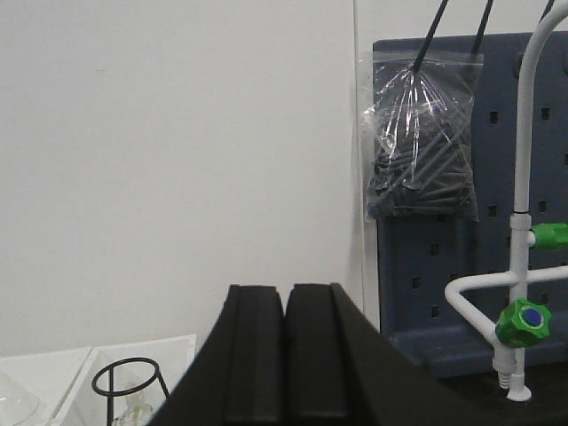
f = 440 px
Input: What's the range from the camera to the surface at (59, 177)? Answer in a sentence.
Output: In camera coordinates, the surface at (59, 177) has a depth of 694 millimeters.
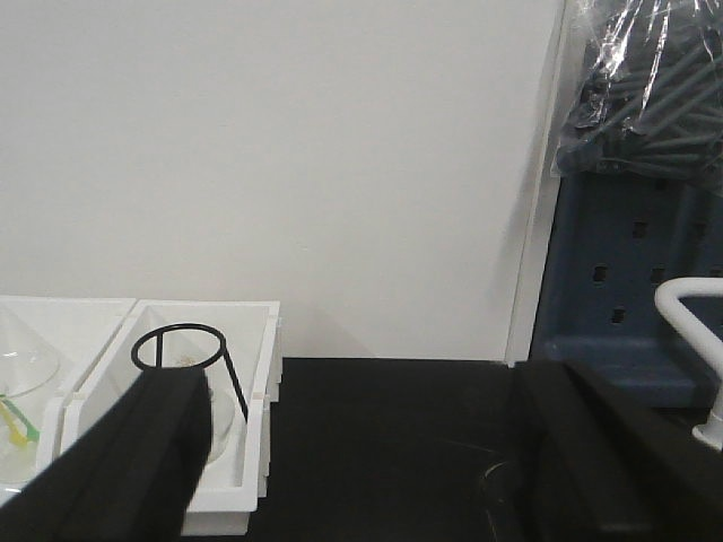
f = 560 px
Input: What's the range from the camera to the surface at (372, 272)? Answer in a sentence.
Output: In camera coordinates, the surface at (372, 272) has a depth of 685 millimeters.
